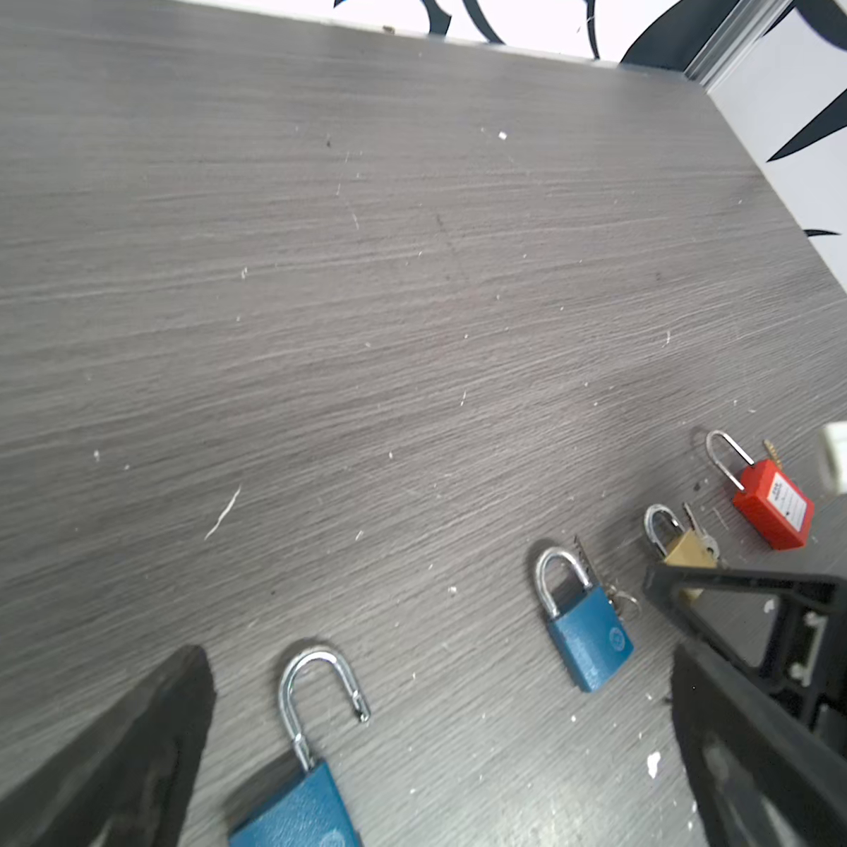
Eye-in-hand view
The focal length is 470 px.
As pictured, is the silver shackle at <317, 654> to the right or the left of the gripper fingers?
left
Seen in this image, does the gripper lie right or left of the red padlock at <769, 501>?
left
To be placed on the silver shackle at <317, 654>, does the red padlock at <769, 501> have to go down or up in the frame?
down
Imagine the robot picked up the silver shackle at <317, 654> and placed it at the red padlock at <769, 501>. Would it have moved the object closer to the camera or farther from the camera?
farther
